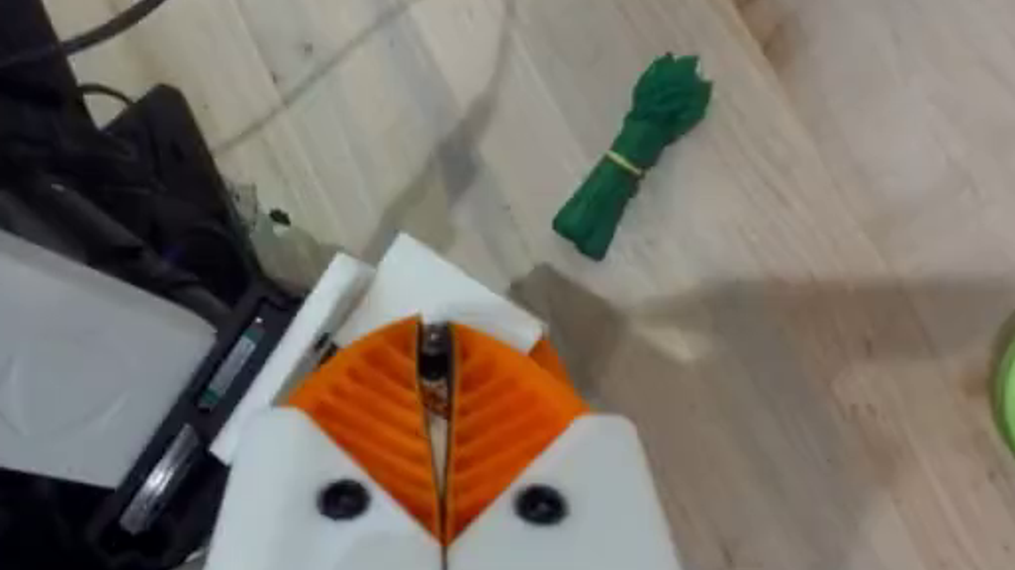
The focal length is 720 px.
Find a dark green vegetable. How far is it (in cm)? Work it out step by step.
Location: (634, 153)
Opposite edges: (569, 240), (698, 59)
Span in pixels = √((698 − 569)² + (240 − 59)²) = 222 px
Actual span ≈ 9.7 cm
Distance = focal length × actual span ÷ span in pixels = 720 × 9.7 ÷ 222 = 31.5 cm
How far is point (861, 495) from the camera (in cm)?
32.3
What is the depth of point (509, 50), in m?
0.38
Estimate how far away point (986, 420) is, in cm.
30.6
